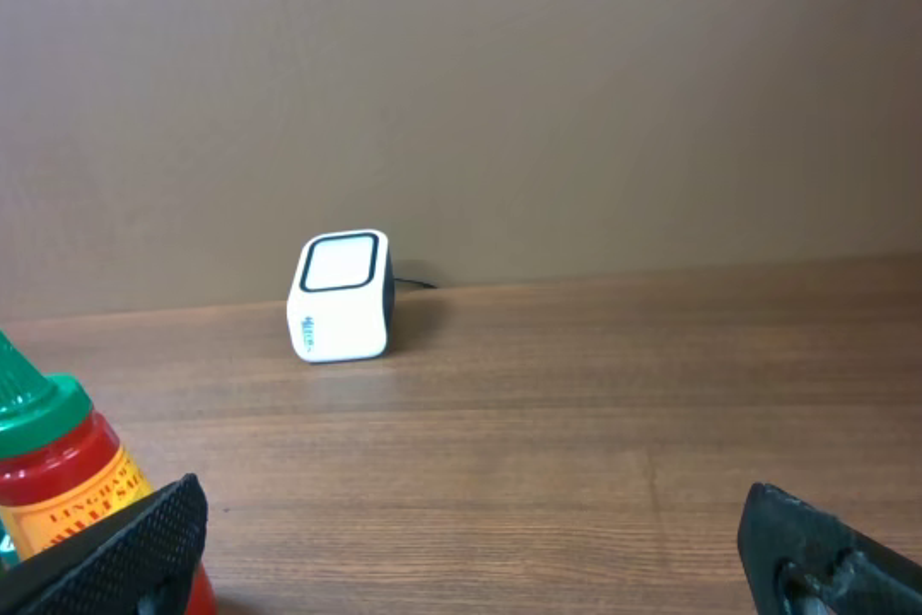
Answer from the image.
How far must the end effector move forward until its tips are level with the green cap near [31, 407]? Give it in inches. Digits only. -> 3.8
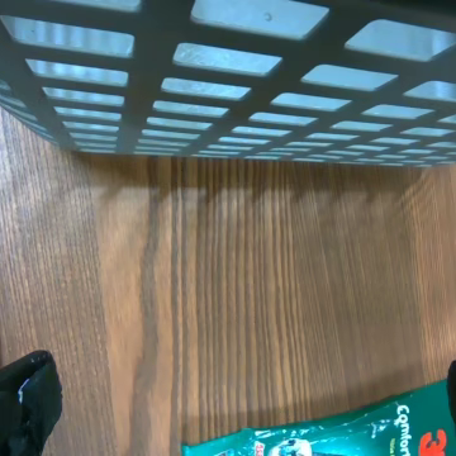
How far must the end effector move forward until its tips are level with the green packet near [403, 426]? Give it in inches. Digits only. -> 6.6
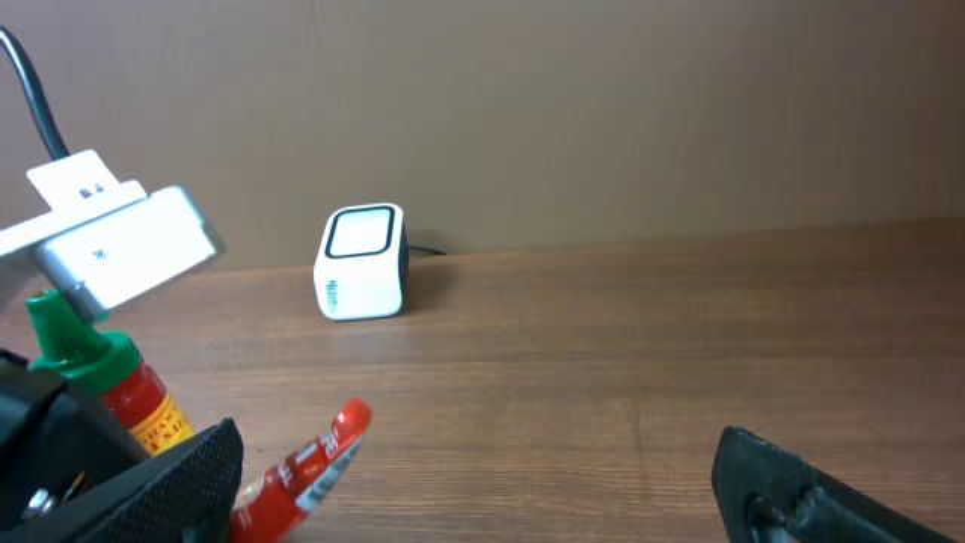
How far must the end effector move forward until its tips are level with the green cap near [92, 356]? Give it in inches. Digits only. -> 3.9
